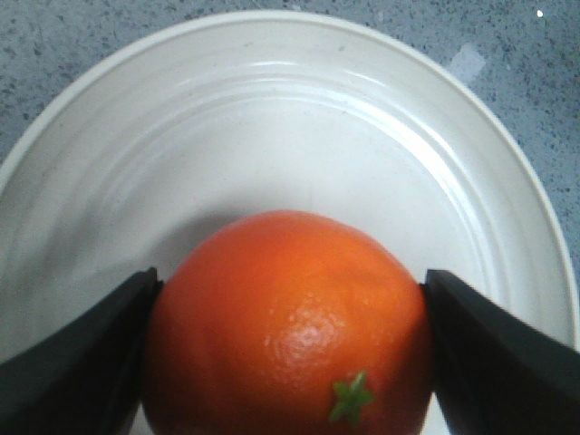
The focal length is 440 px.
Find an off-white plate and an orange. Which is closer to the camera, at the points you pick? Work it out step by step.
Off-white plate: at (228, 117), depth ≈ 16.3 cm
Orange: at (288, 307), depth ≈ 8.7 cm
Compare the depths: 8.7 < 16.3
Closer to the camera: orange
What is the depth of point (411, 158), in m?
0.184
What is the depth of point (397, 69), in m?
0.172
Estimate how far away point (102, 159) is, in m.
0.141
